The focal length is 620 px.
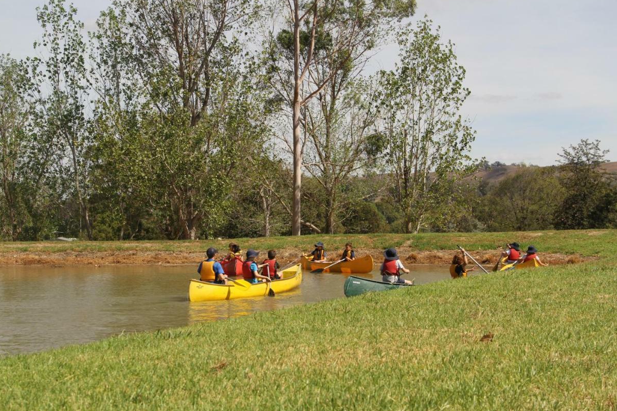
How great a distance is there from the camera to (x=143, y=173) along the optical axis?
3535 centimetres

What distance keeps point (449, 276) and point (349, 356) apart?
16.8m

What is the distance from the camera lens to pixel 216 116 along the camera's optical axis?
36.7 meters

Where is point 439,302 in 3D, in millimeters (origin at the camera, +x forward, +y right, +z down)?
(11551, 2438, 1806)

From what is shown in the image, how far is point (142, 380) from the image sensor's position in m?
6.45

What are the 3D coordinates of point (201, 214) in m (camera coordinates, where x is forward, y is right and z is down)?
(38.08, -6.62, 0.56)

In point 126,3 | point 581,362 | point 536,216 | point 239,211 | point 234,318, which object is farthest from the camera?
point 536,216

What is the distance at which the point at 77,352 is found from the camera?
8.30 meters

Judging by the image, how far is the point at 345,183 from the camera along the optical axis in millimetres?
42094

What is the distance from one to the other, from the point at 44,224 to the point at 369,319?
40986 millimetres

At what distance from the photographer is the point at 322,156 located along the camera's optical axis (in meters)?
41.6

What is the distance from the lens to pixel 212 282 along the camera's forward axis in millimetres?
18439

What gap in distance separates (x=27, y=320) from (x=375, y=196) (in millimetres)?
30142

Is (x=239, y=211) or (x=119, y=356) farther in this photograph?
(x=239, y=211)

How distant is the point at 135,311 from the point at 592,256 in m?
18.7

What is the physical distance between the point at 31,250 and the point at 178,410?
27.3 metres

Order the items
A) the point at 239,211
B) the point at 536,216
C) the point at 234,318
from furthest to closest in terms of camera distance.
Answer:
the point at 536,216 → the point at 239,211 → the point at 234,318

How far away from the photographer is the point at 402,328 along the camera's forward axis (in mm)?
9045

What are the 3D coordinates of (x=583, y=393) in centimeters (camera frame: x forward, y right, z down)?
(568, 251, 172)

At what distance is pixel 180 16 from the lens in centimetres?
3685

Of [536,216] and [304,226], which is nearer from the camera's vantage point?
[304,226]

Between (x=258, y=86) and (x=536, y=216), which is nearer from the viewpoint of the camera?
(x=258, y=86)

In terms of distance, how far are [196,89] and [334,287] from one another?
21.3 metres
